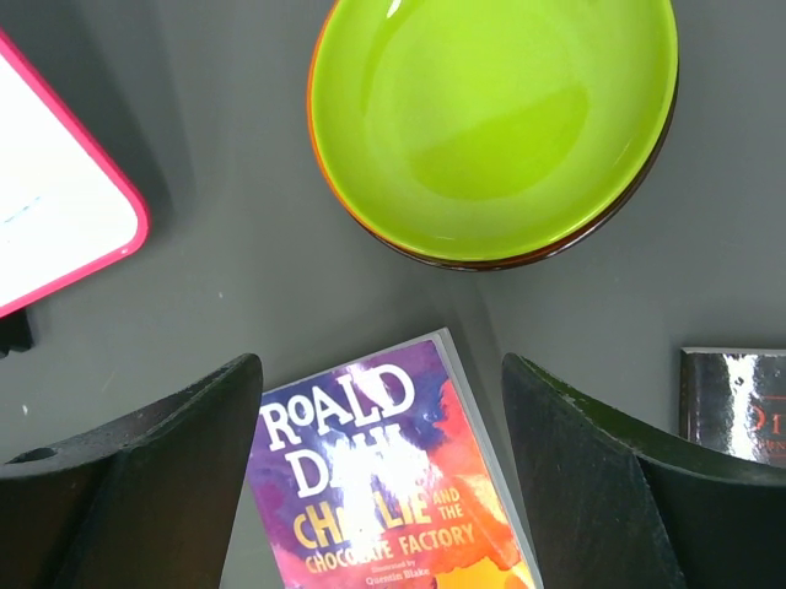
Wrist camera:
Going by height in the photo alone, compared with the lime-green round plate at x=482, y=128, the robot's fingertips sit lower.
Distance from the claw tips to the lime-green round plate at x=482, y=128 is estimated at 0.128 metres.
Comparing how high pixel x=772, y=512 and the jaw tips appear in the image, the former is lower.
